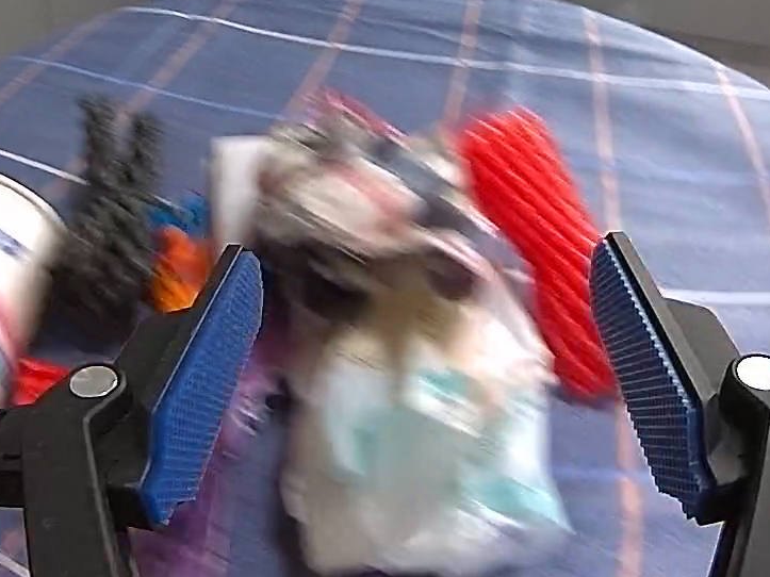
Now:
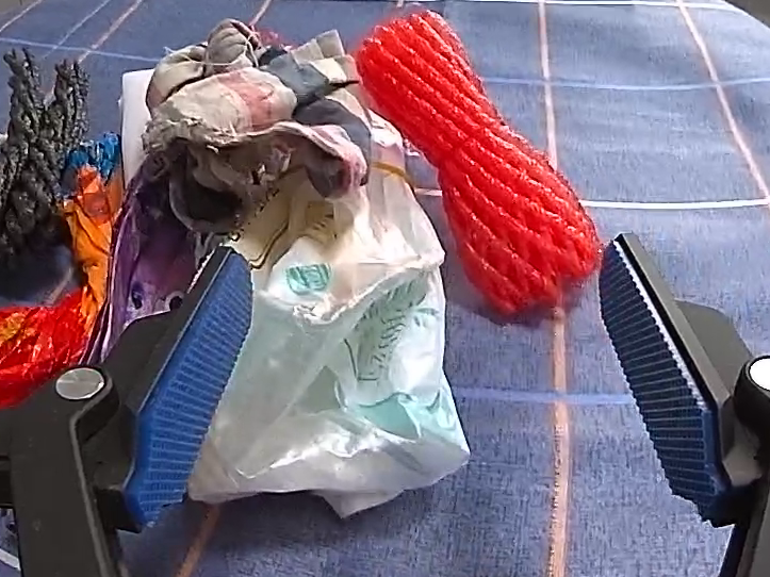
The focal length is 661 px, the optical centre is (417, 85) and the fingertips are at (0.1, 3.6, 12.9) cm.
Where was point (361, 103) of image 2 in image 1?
[470, 204]
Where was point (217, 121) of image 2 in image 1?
[351, 227]
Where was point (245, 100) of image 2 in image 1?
[376, 205]
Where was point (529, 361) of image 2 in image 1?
[600, 441]
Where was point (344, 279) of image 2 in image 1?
[474, 384]
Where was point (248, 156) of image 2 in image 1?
[379, 262]
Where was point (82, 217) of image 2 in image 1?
[172, 282]
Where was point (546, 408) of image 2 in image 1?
[616, 484]
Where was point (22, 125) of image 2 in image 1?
[103, 178]
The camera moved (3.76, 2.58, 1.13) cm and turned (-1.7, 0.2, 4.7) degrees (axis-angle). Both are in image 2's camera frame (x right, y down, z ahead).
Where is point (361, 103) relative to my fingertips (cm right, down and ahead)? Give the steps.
Same point in image 1: (470, 204)
Lens distortion: small
With the camera's turn undone = (470, 204) rotated by (1.7, -0.2, -4.7) degrees = (476, 179)
Shift in x = 476 - 361 = 115 px
Pixels from centre = 476 - 417 = 59 px
Depth = (focal length * move right - pixels from centre * move ahead) / shift = (661 * 3.76 - 59 * 1.13) / 115 = (2485.36 - 66.67) / 115 = 2418.69 / 115 = 21.0 cm
Right of the camera = (x - centre x) * depth / focal length = (361 - 417) * 21.0 / 661 = -1.8 cm
Down from the camera = (y - centre y) * depth / focal length = (103 - 85) * 21.0 / 661 = 0.6 cm
Offset = (right, down, depth) - fingertips = (-1.8, 0.6, 21.0) - (0.1, 3.6, 12.9) = (-1.9, -3.0, 8.1) cm
If I closed now, would that point be between the fingertips? no
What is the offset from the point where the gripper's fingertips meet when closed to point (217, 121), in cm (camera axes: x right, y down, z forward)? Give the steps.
Same point in image 1: (351, 227)
Lens distortion: small
With the camera's turn undone = (351, 227) rotated by (1.7, -0.2, -4.7) degrees = (360, 212)
Shift in x = 360 - 217 = 143 px
Pixels from centre = 360 - 417 = -57 px
Depth = (focal length * move right - pixels from centre * move ahead) / shift = (661 * 3.76 - (-57) * 1.13) / 143 = (2485.36 - (-64.41)) / 143 = 2549.77 / 143 = 17.8 cm
Right of the camera ≈ -5.6 cm
Down from the camera ≈ 1.0 cm
Offset = (right, down, depth) - fingertips = (-5.6, 1.0, 17.8) - (0.1, 3.6, 12.9) = (-5.7, -2.6, 4.9) cm
If I closed now, would that point be between the fingertips? no
